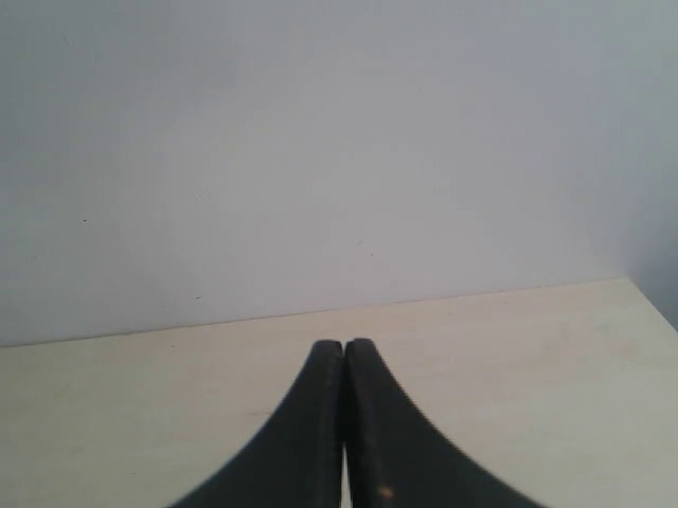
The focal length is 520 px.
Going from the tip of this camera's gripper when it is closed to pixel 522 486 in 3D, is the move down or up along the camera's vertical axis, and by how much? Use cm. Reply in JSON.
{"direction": "down", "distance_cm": 19.2}

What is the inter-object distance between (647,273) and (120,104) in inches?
26.80

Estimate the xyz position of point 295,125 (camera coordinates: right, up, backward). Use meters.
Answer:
(-0.044, 0.112, -0.538)

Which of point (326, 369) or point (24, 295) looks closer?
point (326, 369)

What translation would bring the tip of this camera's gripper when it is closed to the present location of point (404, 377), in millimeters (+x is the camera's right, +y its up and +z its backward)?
(72, -126, -461)

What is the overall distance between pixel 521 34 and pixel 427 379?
36.9cm

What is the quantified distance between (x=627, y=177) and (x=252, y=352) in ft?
1.600

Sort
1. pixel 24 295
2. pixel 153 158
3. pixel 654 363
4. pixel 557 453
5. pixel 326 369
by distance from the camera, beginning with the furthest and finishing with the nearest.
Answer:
pixel 24 295, pixel 654 363, pixel 153 158, pixel 557 453, pixel 326 369

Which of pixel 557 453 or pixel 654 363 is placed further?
pixel 654 363

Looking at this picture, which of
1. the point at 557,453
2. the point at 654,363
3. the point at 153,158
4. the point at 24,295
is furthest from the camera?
the point at 24,295

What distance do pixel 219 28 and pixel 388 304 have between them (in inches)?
15.39

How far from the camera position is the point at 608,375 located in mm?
570

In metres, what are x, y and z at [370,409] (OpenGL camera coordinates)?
(0.005, -0.029, -0.086)

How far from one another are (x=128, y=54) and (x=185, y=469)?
392 mm

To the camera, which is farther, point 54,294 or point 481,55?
point 54,294

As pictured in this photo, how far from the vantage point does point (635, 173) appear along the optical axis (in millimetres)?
613

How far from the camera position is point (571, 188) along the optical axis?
61.7 cm

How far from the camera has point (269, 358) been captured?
0.617 m

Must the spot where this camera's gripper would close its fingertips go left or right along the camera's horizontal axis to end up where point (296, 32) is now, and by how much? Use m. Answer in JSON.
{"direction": "left", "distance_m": 0.040}

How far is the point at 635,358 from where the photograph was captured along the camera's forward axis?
1.932 feet

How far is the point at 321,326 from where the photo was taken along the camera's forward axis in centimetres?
65.8

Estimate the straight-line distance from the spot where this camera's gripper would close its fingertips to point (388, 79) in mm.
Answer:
445

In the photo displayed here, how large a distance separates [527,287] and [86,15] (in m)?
0.590

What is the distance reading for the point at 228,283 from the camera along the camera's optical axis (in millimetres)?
644

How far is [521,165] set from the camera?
0.592 m

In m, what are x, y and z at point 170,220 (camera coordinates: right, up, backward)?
(-0.188, 0.015, -0.587)

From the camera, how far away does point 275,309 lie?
0.676 m
